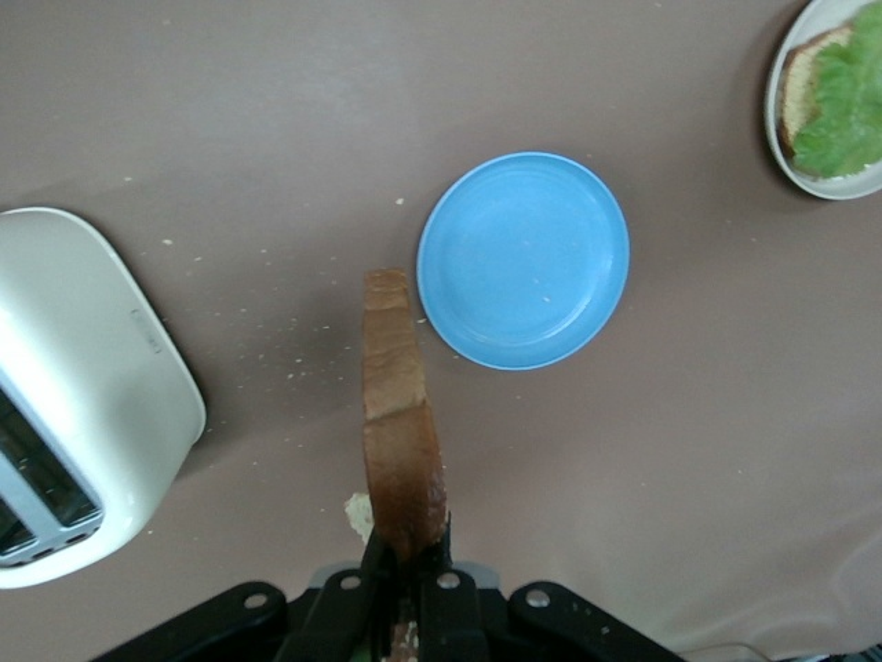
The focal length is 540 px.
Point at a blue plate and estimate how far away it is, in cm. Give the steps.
Pixel: (521, 258)
Endpoints: (522, 153), (522, 368)
Apparent size = 368 - 153 = 215 px
Real size: about 19.7 cm
Distance = focal length * real size / apparent size = 540 * 19.7 / 215 = 49.5 cm
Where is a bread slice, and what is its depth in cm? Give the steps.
Pixel: (403, 454)
Endpoints: (366, 420), (430, 412)
Apparent size = sqrt((430 - 366)^2 + (420 - 412)^2) = 64 px
Real size: about 1.7 cm
Distance = focal length * real size / apparent size = 540 * 1.7 / 64 = 14.3 cm
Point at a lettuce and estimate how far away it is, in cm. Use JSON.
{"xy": [841, 141], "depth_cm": 48.9}
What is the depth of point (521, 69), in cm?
44.9
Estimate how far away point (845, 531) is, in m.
0.704
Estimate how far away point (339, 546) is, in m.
0.566
